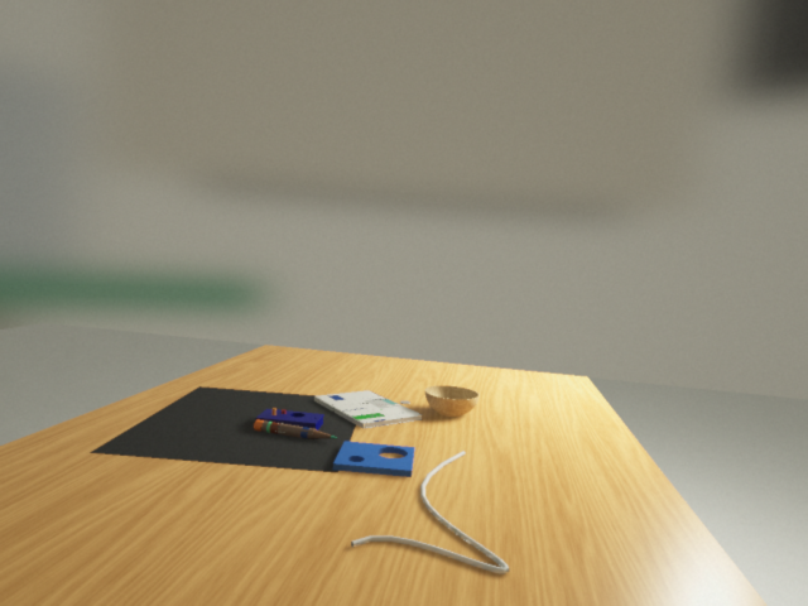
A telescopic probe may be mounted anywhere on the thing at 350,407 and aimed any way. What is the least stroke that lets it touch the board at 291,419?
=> 5.2 centimetres
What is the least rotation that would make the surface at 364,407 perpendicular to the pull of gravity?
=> 0 deg
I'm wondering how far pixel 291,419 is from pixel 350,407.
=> 15.7 centimetres
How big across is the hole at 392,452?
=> 4.8 centimetres
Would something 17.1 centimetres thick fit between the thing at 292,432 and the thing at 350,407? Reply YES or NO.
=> NO
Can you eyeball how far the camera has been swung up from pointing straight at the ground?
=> 85 deg
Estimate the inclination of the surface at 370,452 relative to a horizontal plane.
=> 1 deg
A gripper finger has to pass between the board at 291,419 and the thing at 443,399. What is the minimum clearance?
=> 21.9 centimetres
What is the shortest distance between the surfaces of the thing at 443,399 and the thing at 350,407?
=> 3.6 centimetres
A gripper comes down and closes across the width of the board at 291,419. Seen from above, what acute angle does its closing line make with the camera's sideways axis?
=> 85 deg
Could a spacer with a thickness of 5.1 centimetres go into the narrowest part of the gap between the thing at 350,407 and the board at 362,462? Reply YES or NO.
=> YES
